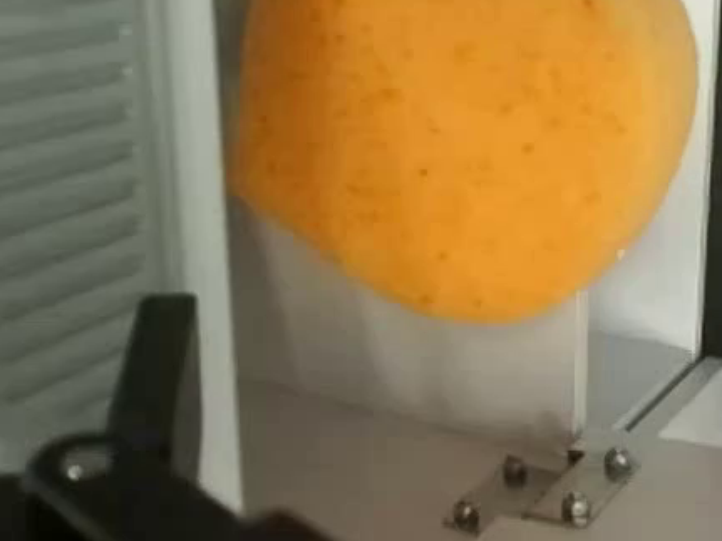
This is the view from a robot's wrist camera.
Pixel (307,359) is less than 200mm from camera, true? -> No
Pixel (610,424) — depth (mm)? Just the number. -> 393
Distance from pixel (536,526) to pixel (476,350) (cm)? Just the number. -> 7.3
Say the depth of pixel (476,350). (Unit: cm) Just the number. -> 38.7
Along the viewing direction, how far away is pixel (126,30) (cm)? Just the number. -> 16.8
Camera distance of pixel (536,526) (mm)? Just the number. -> 328
